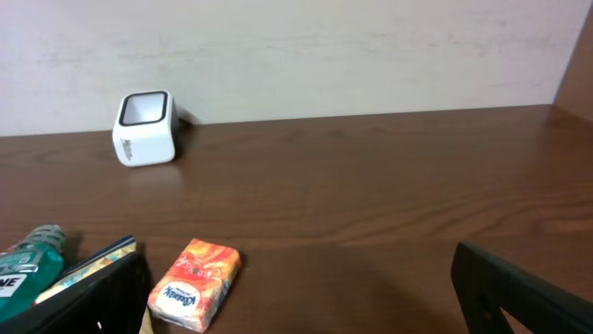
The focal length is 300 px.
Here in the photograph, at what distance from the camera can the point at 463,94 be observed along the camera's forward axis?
590 millimetres

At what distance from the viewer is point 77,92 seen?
1.880 feet

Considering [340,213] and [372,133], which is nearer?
[340,213]

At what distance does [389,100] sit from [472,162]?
21.0cm

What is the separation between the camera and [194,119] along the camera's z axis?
607mm

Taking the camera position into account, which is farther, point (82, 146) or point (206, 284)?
point (82, 146)

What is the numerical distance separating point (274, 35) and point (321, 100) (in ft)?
0.485

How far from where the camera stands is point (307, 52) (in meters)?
0.543

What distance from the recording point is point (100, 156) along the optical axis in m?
0.517

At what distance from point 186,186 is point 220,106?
222mm

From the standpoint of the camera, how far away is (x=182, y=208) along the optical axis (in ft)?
1.270

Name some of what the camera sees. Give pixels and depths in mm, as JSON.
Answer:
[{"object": "plain wall", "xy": [371, 46], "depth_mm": 540}]

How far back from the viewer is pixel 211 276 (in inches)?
10.31

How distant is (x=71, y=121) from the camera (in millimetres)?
603

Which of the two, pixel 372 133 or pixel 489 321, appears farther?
pixel 372 133

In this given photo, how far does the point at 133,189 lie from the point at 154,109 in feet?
0.455

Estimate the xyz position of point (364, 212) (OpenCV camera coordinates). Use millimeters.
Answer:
(85, 57, 363)

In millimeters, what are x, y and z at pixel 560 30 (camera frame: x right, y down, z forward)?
(473, -241, 530)
